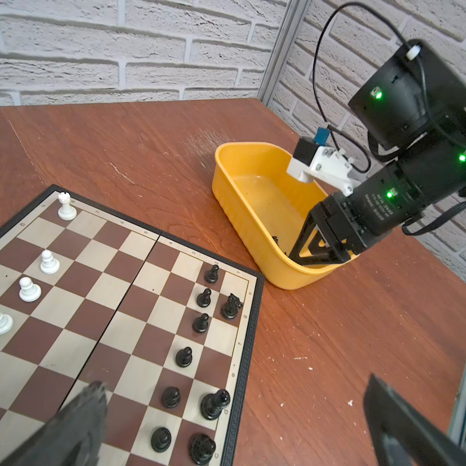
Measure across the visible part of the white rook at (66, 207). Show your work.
Physical size ≈ 3.1 cm
Edges: (66, 192), (67, 220)
Apparent size = √((67 − 66)² + (220 − 192)²) = 28 px
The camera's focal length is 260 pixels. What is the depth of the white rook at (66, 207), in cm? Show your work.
Distance from the camera = focal length × physical size ÷ apparent size = 260 × 3.1 ÷ 28 = 28.8 cm
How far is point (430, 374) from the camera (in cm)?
37.3
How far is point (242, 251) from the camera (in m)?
0.390
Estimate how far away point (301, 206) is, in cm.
48.6
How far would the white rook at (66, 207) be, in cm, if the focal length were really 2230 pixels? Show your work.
Distance from the camera = focal length × physical size ÷ apparent size = 2230 × 3.1 ÷ 28 = 246.9 cm
